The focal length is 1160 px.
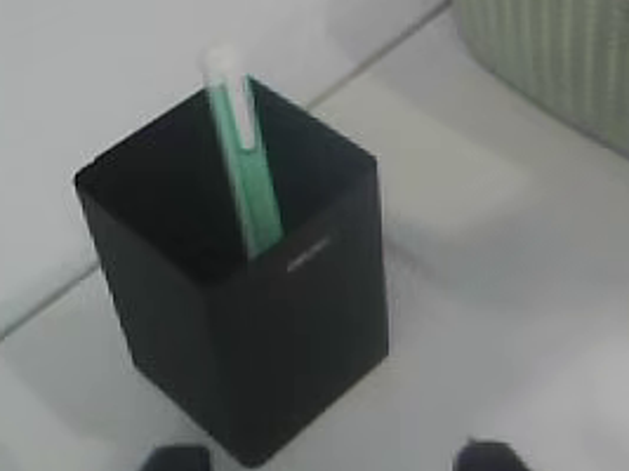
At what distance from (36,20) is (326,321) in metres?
0.295

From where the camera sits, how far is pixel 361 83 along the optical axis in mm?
552

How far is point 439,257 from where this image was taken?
47.6cm

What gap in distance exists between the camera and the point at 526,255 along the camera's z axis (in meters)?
0.473

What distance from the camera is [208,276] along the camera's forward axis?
0.422 metres

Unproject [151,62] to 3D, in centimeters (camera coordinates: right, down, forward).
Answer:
(-8.1, -8.6, 57.6)

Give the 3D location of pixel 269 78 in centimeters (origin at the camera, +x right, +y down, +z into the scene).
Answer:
(-2.2, -7.6, 56.1)

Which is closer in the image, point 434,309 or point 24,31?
point 434,309

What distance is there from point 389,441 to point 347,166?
0.107 metres

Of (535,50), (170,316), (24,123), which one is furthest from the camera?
(24,123)

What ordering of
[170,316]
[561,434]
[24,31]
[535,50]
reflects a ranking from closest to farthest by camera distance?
[170,316] < [561,434] < [535,50] < [24,31]

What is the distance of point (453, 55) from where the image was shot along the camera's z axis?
1.834 feet

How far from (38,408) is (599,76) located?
0.259 metres

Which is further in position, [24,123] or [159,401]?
[24,123]

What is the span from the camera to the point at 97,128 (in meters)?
0.547

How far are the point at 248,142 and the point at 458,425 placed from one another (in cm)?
12.8

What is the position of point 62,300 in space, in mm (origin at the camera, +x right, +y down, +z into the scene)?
(-104, 27, 478)

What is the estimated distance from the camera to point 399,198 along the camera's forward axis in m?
0.500

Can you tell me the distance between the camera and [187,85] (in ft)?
1.843

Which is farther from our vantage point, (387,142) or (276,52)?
(276,52)

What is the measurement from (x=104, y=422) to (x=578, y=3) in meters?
0.243

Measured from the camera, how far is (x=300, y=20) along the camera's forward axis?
1.930ft

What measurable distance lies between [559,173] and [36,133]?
243 mm
